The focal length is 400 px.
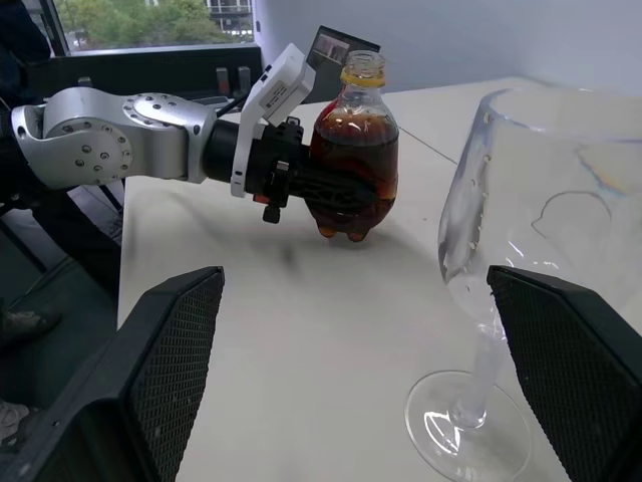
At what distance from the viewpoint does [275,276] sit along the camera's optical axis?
31.0 cm

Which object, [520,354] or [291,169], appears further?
[291,169]

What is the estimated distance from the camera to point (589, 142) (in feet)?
0.367

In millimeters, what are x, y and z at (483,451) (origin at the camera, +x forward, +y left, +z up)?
(203, -83, -106)

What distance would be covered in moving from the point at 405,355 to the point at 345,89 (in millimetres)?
189

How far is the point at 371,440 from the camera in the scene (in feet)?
0.680

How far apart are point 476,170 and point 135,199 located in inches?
14.32

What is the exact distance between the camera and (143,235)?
0.355m

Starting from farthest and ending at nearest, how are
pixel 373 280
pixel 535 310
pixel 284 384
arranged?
pixel 373 280 → pixel 284 384 → pixel 535 310

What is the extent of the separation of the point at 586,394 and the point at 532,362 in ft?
0.053

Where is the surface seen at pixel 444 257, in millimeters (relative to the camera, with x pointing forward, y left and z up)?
(162, -51, -5)

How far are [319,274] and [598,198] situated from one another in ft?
0.703

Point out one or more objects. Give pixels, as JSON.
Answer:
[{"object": "wine glass", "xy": [522, 252]}]

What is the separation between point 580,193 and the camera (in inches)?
4.69

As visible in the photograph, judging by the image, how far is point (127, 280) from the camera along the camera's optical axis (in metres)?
0.308

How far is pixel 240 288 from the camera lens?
0.299 metres

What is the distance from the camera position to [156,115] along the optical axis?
28.5cm

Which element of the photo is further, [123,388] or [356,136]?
[356,136]
